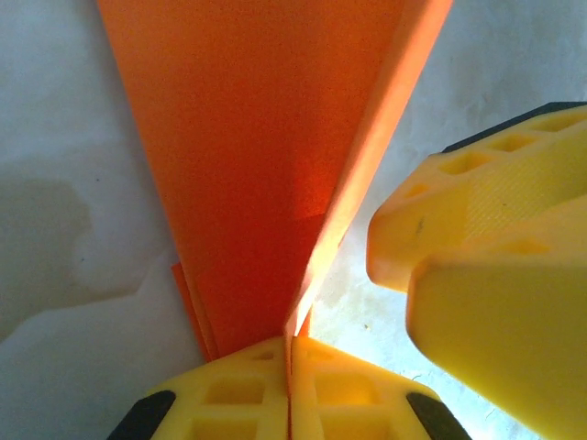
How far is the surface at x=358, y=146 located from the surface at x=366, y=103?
They're about 11 millimetres apart.

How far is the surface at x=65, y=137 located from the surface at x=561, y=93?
They're about 228 millimetres apart.

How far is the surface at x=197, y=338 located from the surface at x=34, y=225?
They're about 39 millimetres apart.

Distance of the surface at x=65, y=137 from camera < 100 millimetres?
yes

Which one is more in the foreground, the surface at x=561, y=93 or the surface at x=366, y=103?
Closer: the surface at x=366, y=103

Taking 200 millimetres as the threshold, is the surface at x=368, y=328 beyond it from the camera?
no

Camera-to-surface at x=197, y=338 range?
Looks like 80 millimetres.

